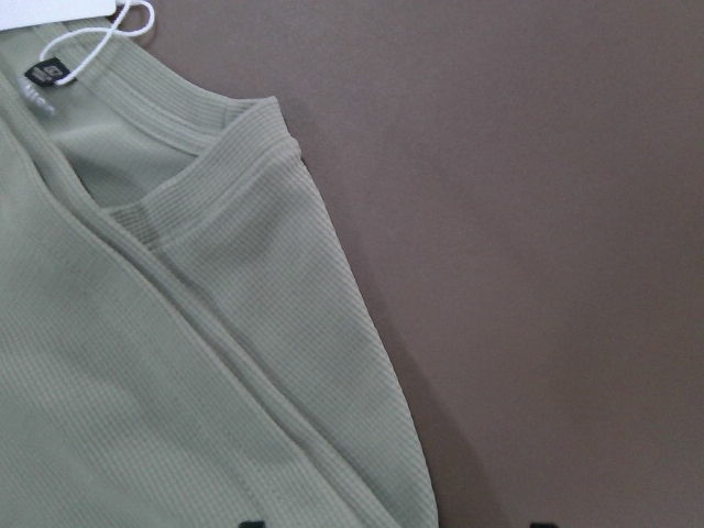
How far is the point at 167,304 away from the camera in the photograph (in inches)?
7.48

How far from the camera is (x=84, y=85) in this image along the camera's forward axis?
20.2 cm

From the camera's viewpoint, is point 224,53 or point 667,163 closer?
point 667,163

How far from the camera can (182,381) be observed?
18.7 cm

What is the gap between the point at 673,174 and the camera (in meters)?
0.178

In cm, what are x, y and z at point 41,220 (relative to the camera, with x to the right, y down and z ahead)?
(-12.3, -1.6, 20.0)

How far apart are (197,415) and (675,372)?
0.167m

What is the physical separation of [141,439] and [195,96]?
0.431 ft

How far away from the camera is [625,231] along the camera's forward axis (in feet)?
0.582

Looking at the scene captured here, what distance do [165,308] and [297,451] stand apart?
71 mm

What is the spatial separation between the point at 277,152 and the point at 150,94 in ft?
0.192

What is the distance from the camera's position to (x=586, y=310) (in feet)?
0.577

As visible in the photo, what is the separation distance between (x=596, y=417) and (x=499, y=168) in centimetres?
9.2

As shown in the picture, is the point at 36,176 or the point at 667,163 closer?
the point at 667,163

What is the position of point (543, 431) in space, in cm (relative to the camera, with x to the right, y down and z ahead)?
(6.5, 5.8, 17.3)

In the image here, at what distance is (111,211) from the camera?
19.8 cm

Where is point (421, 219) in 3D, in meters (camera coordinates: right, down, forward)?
(0.025, -0.016, 0.185)

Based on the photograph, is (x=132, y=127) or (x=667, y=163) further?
(x=132, y=127)

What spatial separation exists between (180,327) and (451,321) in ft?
0.324

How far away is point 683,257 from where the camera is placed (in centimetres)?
17.5

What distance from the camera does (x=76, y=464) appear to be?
187 mm
